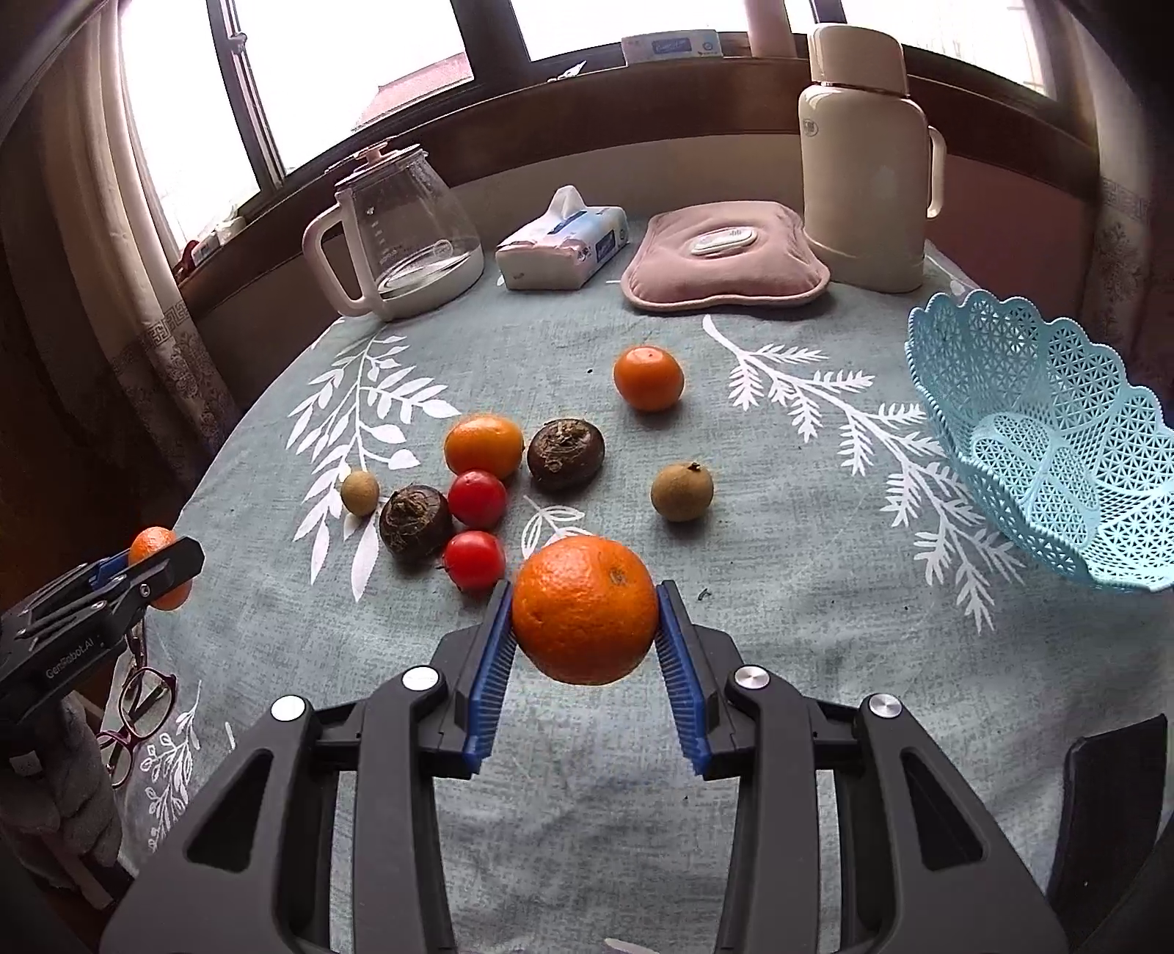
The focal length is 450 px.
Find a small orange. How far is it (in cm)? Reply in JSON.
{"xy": [585, 594], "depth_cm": 10.0}
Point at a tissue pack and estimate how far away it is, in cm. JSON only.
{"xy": [564, 246], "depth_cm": 37.9}
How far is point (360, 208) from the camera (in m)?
0.38
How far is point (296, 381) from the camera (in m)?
0.41
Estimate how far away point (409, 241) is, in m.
0.43
